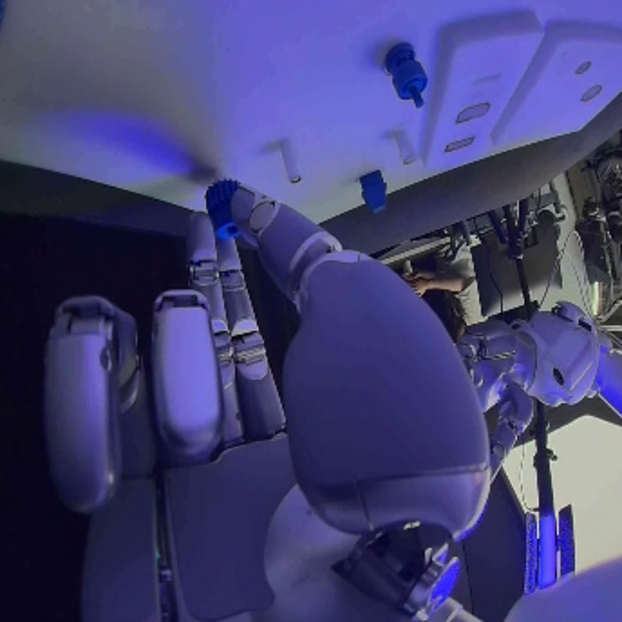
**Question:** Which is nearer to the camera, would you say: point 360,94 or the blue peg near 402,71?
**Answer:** blue peg near 402,71

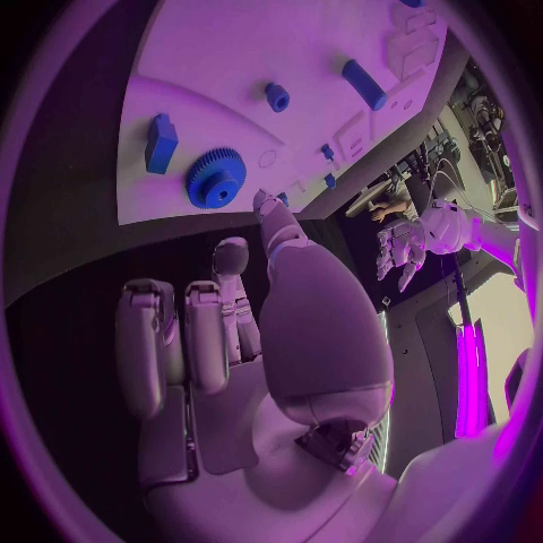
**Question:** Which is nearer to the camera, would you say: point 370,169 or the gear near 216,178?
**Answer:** gear near 216,178

